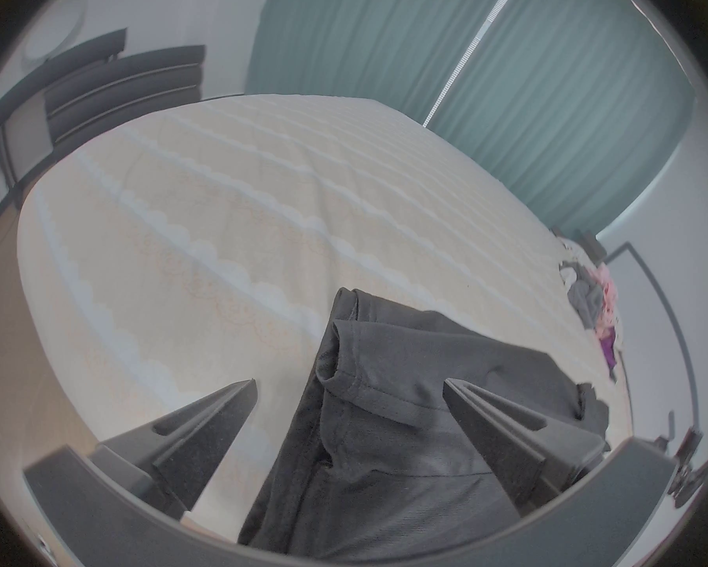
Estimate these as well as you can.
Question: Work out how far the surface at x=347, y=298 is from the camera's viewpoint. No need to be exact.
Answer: Roughly 14 centimetres.

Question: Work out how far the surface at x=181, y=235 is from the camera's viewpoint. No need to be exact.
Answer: Roughly 12 centimetres.

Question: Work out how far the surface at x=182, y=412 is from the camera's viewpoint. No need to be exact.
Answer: Roughly 5 centimetres.

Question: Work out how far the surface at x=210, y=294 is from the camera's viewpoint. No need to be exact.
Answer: Roughly 11 centimetres.

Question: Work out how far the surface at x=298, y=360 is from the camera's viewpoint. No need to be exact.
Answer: Roughly 11 centimetres.

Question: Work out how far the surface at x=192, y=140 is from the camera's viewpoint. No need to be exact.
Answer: Roughly 18 centimetres.

